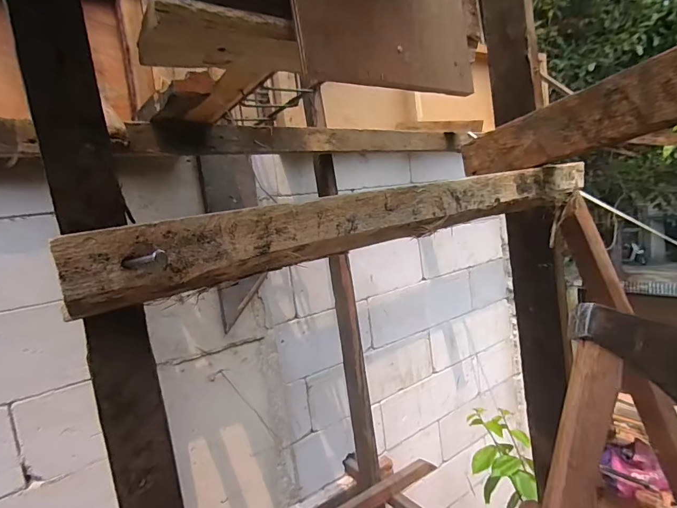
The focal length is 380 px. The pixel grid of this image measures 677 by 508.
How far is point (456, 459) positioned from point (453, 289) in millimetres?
696

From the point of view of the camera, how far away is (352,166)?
4.475 feet

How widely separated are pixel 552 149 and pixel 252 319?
89.1 centimetres

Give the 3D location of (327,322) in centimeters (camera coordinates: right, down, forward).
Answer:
(-3.8, 23.3, 130.5)

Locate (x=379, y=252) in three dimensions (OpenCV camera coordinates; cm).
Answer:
(15.3, -0.5, 143.6)

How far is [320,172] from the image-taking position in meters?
1.104

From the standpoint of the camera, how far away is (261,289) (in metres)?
1.158

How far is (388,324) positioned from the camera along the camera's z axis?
146.1cm

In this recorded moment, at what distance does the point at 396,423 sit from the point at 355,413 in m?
0.369

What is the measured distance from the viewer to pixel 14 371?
811 millimetres

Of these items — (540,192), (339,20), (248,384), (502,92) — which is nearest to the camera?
(339,20)

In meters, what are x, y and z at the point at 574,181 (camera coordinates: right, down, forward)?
(0.363, -0.111, 0.600)

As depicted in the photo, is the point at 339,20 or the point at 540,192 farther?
the point at 540,192

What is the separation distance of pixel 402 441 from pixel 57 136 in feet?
5.057

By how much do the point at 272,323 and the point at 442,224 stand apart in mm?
866

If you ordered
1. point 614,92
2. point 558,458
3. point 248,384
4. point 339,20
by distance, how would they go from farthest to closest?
point 248,384 → point 614,92 → point 339,20 → point 558,458

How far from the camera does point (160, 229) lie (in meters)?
0.251

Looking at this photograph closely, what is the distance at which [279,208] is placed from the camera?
306 mm

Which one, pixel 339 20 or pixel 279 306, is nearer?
pixel 339 20

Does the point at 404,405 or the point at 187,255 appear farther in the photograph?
the point at 404,405

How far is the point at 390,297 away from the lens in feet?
4.821

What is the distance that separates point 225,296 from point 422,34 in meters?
0.879

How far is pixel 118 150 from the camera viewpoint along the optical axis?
0.559m
